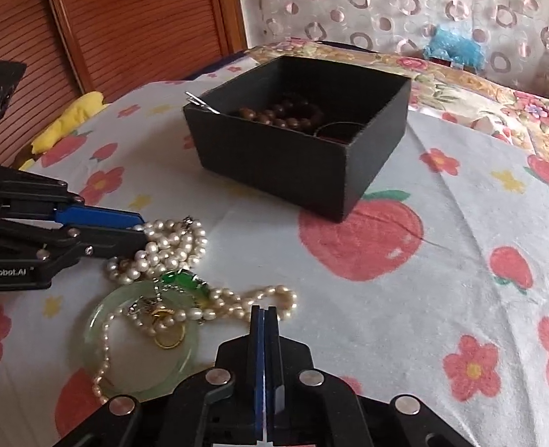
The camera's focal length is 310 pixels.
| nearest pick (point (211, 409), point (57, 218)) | point (211, 409) |
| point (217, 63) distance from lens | 111.2 centimetres |
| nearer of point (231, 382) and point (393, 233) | point (231, 382) |
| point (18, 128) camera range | 60.7 centimetres |
